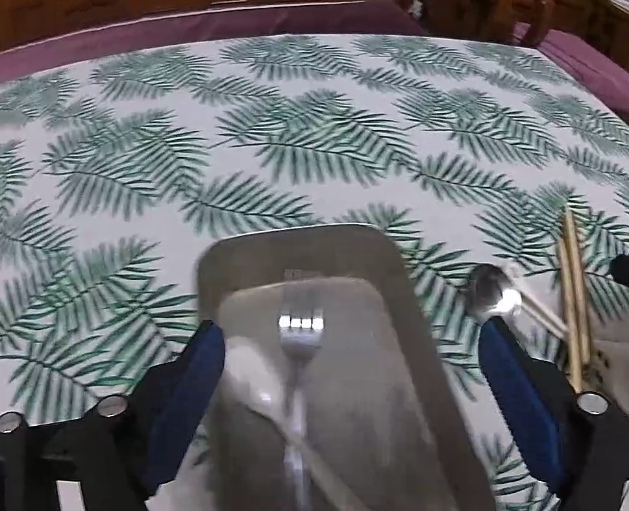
From the spot at column 502, row 387, how far is the spot at column 328, row 37 in millimeters? No need to be exact.
about 628 mm

Is the spot at column 328, row 37 farther from the camera than the spot at column 364, row 355, or is it the other way around?
the spot at column 328, row 37

If I'm looking through this camera, how far away is the spot at column 502, row 387 in millimeters? No need to be exact.
about 102 mm

